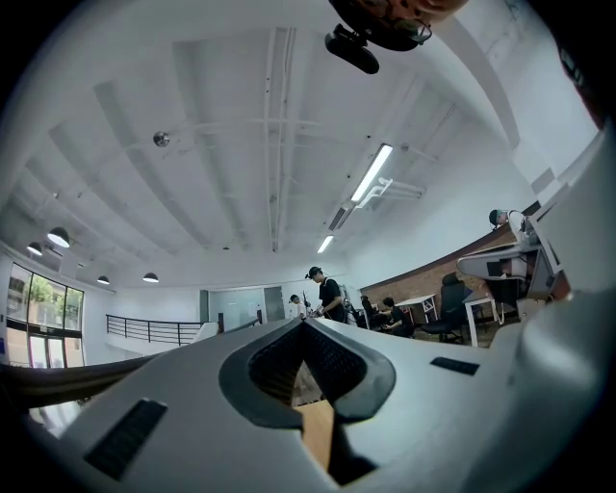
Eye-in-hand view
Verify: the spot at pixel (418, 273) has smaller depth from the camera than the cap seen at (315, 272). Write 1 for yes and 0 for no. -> 0
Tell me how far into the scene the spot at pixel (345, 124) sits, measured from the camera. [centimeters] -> About 168 centimeters.
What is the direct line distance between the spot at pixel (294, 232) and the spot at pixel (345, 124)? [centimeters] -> About 317 centimeters.
